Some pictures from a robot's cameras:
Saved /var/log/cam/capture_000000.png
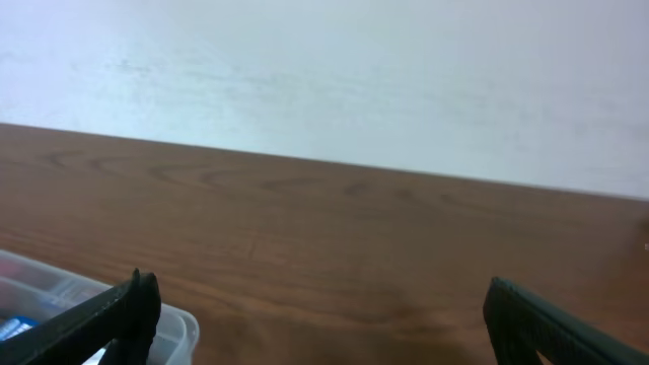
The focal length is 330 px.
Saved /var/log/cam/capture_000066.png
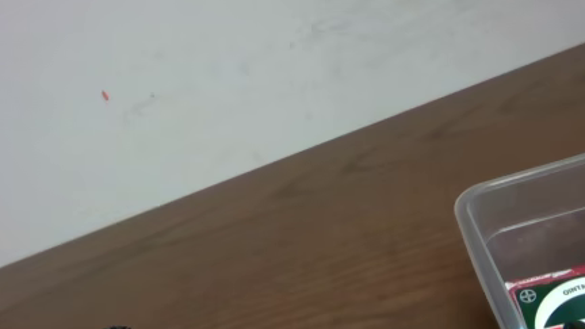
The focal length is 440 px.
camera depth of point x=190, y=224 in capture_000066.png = 0.573 m
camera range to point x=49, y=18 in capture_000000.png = 0.556 m
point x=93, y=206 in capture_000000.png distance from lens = 0.465 m
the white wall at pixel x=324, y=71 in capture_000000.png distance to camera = 0.543 m
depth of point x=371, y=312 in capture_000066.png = 0.323 m
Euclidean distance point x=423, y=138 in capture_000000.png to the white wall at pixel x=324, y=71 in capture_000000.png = 0.209 m
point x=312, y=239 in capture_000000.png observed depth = 0.444 m
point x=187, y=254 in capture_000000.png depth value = 0.402 m
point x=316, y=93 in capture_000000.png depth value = 0.563 m
